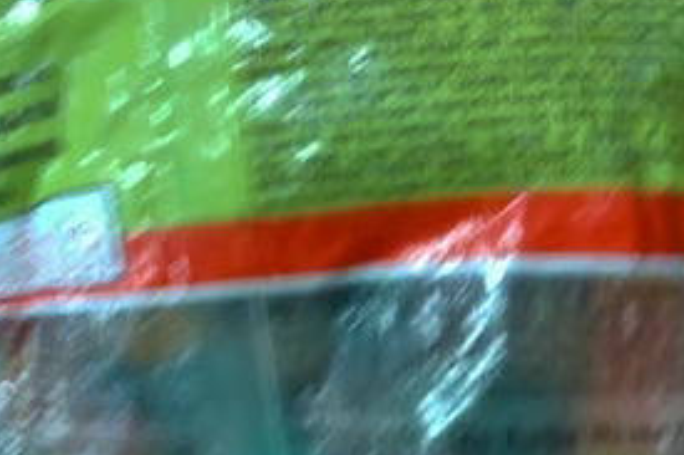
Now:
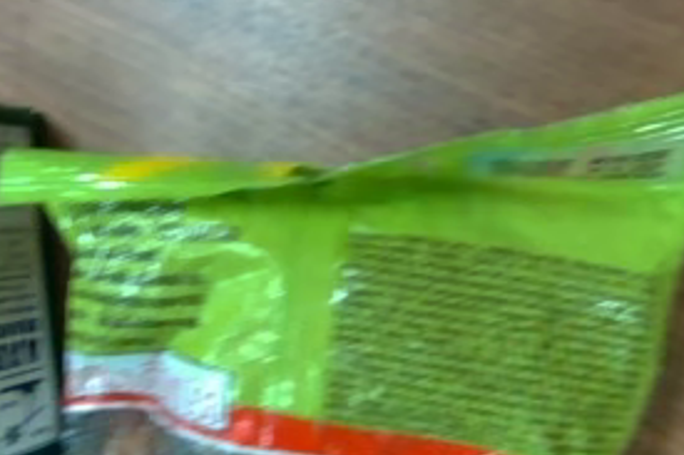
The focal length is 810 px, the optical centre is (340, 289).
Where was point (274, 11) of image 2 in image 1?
hidden
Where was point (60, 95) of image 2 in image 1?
out of view
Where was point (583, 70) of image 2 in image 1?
out of view
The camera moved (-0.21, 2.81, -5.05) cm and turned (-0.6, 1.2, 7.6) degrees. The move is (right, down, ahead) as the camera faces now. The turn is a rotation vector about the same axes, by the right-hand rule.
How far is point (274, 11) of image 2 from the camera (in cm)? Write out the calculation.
Same point in image 1: hidden, so can't triangulate
Depth ≈ 18.9 cm
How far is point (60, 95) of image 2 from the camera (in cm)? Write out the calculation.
Same point in image 1: out of view, so can't triangulate
Depth ≈ 21.2 cm
